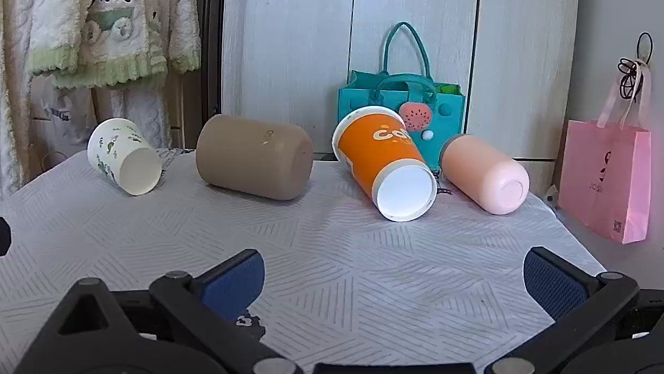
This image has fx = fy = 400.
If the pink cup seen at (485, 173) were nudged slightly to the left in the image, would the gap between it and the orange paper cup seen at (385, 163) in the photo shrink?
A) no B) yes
B) yes
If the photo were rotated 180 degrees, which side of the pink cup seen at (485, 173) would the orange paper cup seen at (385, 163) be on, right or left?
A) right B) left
A) right
